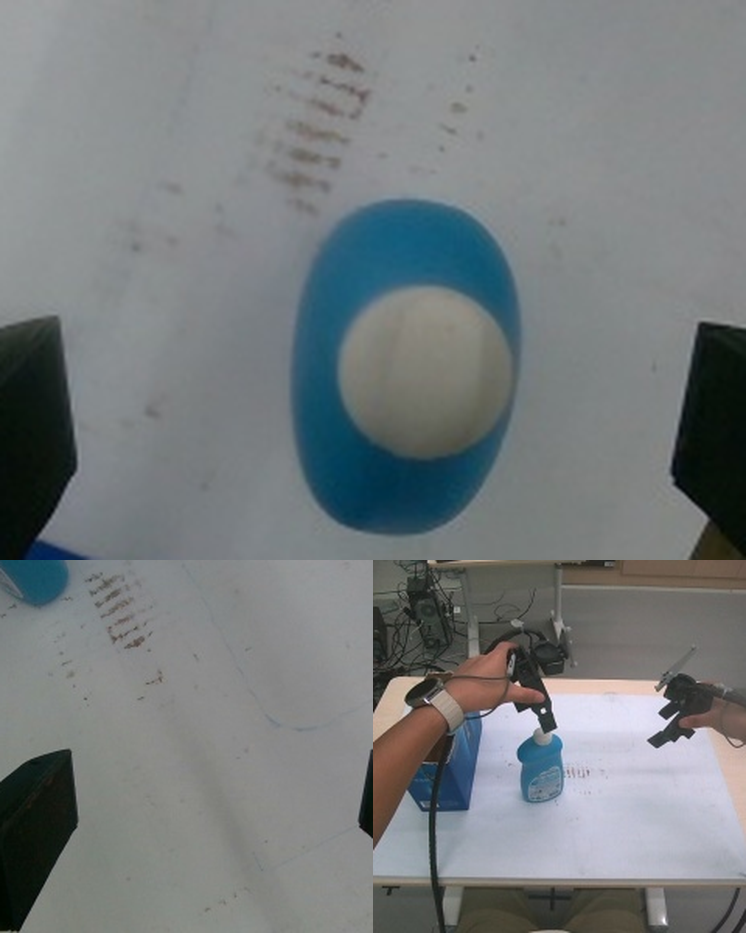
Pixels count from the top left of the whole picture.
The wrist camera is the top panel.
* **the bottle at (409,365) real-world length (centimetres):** 7.9
